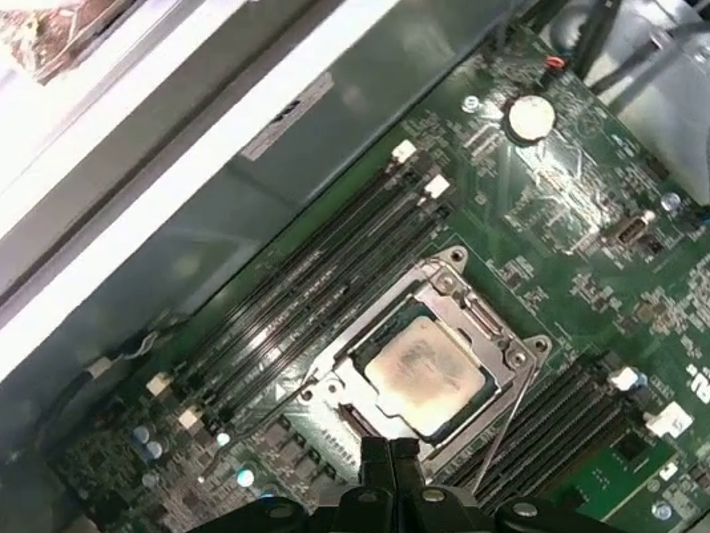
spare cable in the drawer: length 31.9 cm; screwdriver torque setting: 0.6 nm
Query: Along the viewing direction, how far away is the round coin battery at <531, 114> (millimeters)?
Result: Looks like 233 millimeters.
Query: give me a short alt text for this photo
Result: robot gripper over an open computer's motherboard
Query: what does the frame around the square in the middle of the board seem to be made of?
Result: it looks like it's made of silvery metal.
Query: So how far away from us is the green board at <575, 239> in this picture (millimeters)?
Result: Its depth is about 238 millimeters.
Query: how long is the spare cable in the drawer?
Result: 31.9 cm
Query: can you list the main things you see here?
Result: there's a green circuit board with a processor in its socket, long dark memory slots, a coin battery, some cables, grey metal case parts and a black gripper.
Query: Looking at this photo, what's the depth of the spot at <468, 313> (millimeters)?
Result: About 234 millimeters from the camera.
